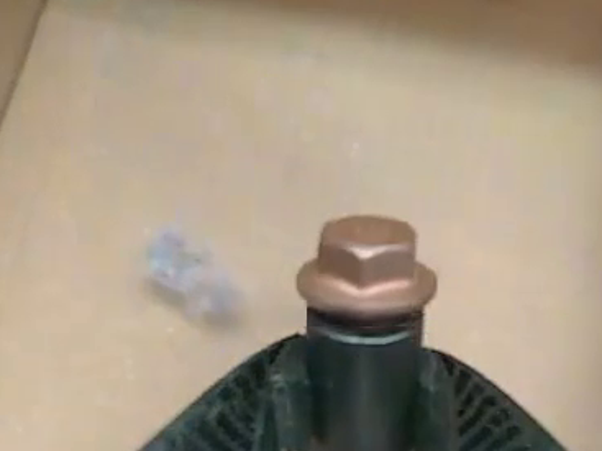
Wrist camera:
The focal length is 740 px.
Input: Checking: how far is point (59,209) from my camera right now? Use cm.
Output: 16.1 centimetres
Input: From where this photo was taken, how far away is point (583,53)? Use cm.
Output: 15.1 centimetres
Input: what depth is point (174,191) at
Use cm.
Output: 15.8 centimetres
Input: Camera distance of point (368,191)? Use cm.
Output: 15.2 centimetres
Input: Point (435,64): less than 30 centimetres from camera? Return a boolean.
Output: True
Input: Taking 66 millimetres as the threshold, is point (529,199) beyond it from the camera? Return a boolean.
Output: True
